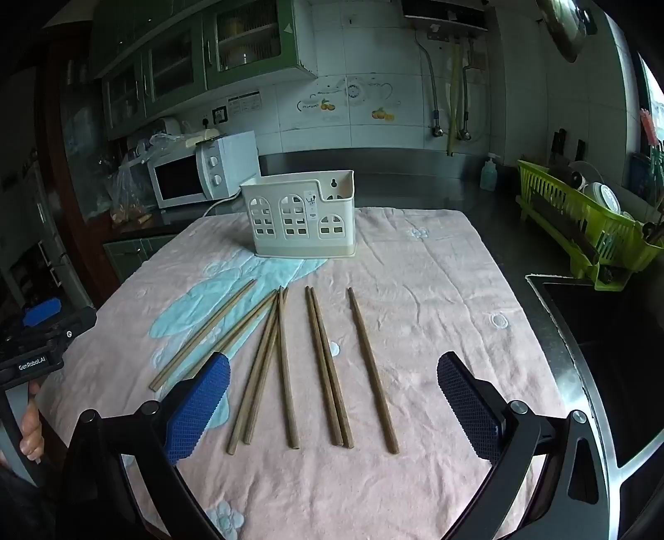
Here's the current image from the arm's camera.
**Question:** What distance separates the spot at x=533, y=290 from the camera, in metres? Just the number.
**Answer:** 0.366

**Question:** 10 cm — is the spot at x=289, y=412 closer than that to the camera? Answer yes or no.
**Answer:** No.

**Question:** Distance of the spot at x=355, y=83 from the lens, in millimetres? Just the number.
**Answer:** 872

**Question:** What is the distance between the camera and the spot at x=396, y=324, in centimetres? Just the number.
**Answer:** 31.7

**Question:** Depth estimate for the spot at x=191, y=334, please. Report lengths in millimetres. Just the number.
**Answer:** 329

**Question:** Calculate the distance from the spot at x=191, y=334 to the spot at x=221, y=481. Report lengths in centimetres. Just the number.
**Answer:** 22.0

